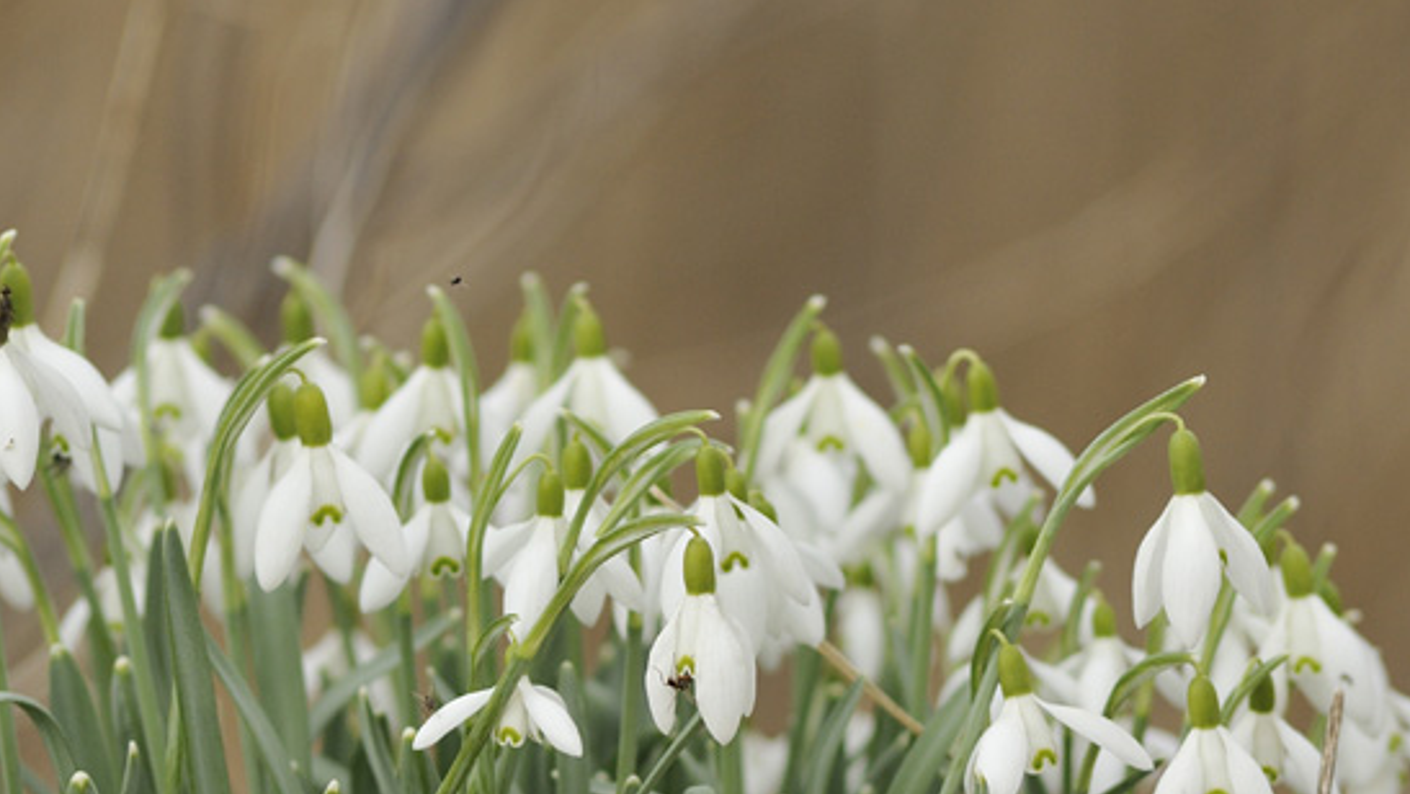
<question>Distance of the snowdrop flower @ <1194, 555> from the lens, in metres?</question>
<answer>Looks like 0.315 metres.</answer>
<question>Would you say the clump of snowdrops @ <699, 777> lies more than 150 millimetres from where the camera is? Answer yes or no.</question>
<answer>Yes</answer>
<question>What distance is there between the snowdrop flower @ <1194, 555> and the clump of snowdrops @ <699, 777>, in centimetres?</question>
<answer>Straight line: 8.4 centimetres.</answer>
